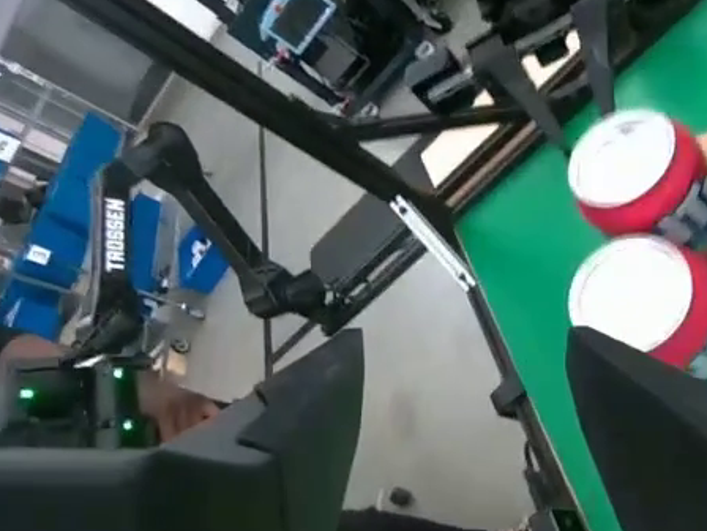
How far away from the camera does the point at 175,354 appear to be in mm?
3659

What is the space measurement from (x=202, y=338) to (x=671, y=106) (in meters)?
3.425

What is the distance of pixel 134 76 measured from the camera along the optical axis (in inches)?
200.89

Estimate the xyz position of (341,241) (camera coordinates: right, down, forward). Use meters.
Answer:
(-0.052, -0.125, 2.625)

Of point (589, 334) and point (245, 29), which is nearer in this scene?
point (589, 334)

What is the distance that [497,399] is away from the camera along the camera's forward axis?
1.814 feet

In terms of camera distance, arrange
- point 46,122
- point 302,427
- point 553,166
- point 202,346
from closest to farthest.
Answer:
point 302,427 < point 553,166 < point 202,346 < point 46,122

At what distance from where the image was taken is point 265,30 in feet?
7.925

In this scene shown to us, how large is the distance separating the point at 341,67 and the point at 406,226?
217.7cm

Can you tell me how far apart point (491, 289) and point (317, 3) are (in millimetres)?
2146

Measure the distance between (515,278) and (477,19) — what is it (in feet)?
7.224

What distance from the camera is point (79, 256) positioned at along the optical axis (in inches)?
132.04

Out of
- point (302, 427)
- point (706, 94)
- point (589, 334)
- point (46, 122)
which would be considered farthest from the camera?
point (46, 122)

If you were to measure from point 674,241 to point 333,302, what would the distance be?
2.042 feet

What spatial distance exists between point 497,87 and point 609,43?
0.073 m

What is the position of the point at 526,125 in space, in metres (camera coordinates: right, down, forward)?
(0.234, -0.189, 0.661)

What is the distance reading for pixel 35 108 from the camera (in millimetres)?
3947

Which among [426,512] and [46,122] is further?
[46,122]

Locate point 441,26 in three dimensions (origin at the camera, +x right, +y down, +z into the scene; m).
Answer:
(0.460, -1.250, 2.597)

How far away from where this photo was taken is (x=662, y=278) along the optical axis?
0.659 feet

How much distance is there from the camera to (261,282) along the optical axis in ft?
2.443

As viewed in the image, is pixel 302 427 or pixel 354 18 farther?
pixel 354 18

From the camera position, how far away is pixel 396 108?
8.805 feet
